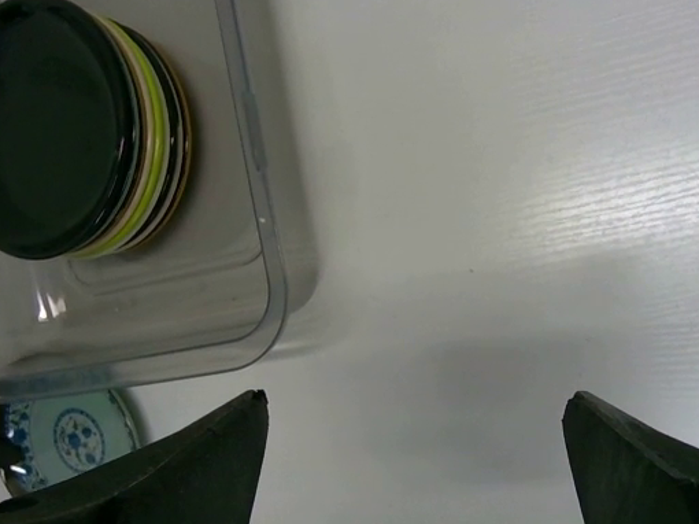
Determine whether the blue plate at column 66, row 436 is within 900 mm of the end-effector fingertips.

yep

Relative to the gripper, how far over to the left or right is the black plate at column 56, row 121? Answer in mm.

210 to the left

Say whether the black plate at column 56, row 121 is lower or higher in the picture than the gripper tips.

higher

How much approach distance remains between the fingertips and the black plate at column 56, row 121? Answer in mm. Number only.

214

